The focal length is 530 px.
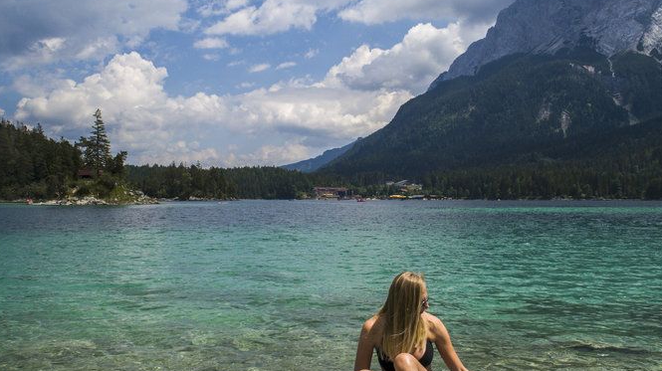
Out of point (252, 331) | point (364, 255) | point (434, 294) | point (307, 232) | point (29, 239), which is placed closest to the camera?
point (252, 331)

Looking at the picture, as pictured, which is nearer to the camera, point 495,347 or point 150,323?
point 495,347

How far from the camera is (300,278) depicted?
28.9 m

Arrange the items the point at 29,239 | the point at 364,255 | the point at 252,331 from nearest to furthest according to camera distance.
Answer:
1. the point at 252,331
2. the point at 364,255
3. the point at 29,239

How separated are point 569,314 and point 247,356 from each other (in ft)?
38.5

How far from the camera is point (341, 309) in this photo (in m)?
20.1

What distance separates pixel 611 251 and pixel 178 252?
34312 millimetres

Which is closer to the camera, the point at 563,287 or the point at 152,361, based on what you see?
the point at 152,361

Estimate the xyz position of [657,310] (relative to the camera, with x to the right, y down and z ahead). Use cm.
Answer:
(1199, 462, 1888)

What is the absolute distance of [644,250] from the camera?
41.1 m

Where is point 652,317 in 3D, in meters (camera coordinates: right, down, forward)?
(11.05, 4.56, 17.67)

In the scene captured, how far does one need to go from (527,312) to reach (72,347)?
48.9 ft

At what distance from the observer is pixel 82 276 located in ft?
97.1

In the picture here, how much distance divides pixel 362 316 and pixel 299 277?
1091 cm

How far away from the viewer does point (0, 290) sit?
24.5 metres

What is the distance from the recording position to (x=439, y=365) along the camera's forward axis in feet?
42.7

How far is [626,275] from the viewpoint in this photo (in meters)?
28.1

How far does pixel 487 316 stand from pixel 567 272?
13914mm

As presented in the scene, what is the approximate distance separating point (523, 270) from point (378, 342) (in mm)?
26134

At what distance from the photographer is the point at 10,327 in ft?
56.4

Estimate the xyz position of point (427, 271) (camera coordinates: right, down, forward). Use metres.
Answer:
(5.78, 5.15, 31.34)

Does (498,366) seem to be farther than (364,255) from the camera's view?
No

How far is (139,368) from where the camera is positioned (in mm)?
12739
